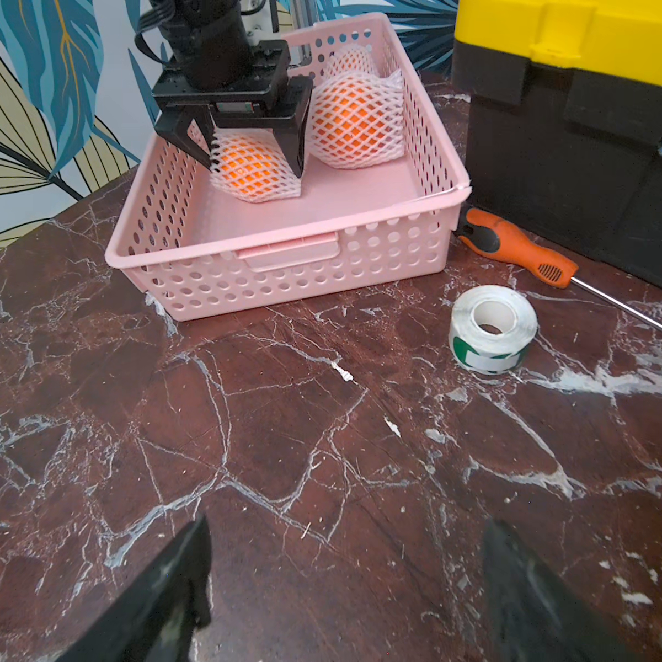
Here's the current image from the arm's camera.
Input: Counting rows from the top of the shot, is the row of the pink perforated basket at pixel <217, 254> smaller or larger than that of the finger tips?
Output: smaller
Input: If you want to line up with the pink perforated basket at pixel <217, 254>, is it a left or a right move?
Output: left
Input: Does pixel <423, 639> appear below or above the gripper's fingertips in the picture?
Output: below
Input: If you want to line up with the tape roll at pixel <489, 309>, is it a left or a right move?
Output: right
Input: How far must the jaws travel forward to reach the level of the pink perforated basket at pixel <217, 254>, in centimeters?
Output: 17.9
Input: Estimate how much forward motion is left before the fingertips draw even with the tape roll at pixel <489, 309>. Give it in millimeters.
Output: 176
